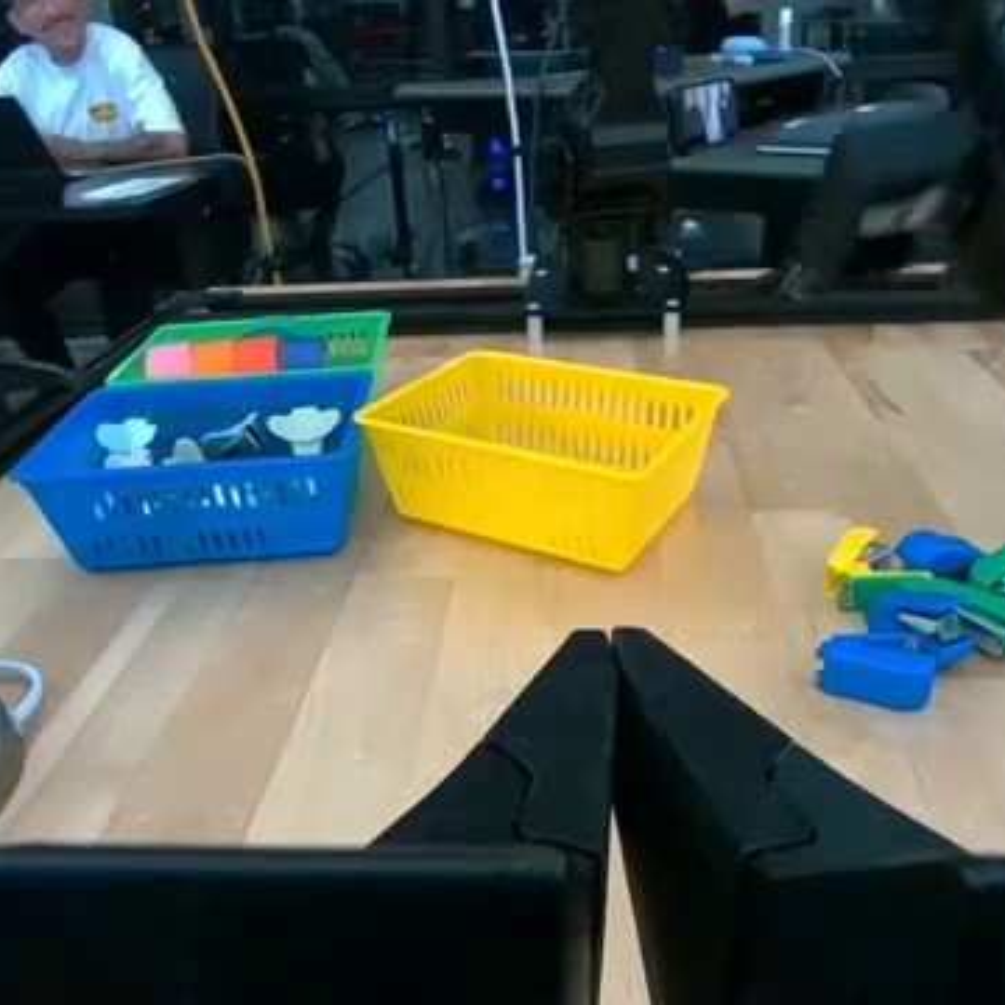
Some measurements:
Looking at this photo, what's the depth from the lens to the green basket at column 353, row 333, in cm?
Its depth is about 58.8 centimeters.
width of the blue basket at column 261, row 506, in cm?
My estimate is 14.7 centimeters.
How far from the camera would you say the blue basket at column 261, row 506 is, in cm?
I'd say 41.1 centimeters.
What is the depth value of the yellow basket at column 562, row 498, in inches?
Around 15.5 inches.
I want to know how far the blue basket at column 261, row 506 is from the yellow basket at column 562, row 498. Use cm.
About 13.7 centimeters, straight-line.
